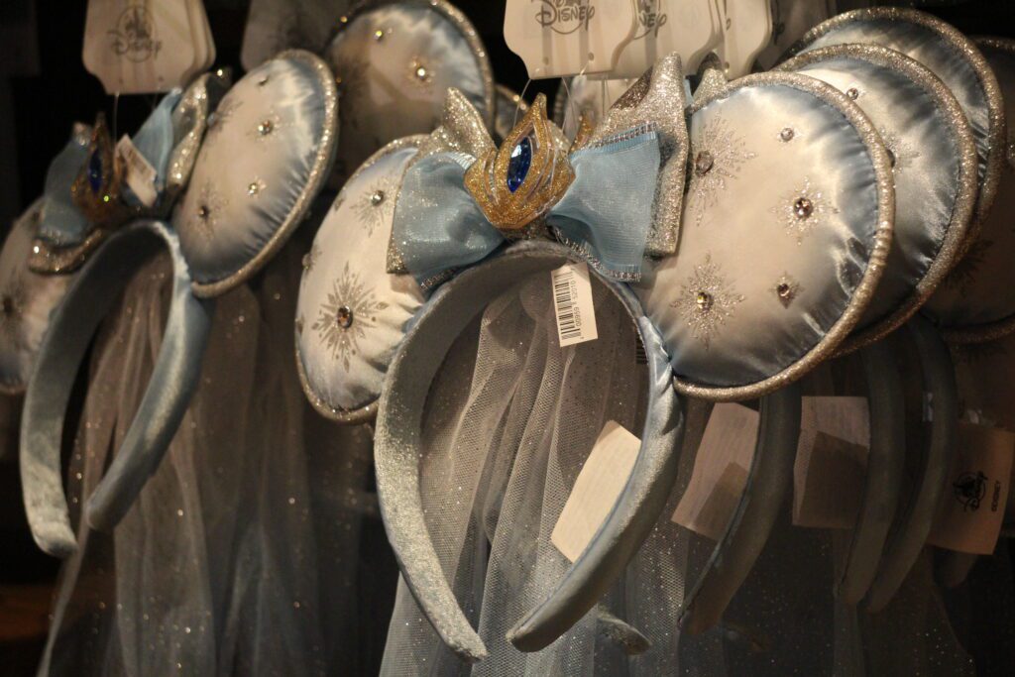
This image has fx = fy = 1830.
Camera-to-cardboard hang tag near (x=596, y=490) range?
a) 16.5 inches b) 25.6 inches
b) 25.6 inches
Compare the mickey ear headband near (x=204, y=271) with the light blue bow near (x=575, y=219): which one is closer to the camera?
a) the light blue bow b) the mickey ear headband
a) the light blue bow
Give me the direct distance from the light blue bow near (x=575, y=219) to the cardboard hang tag near (x=596, y=490).
a) 2.3 inches b) 3.8 inches
b) 3.8 inches
Compute the real length of the gold crown ornament near (x=522, y=172).
a) 1.9 inches b) 1.2 inches c) 4.9 inches d) 3.1 inches
a) 1.9 inches
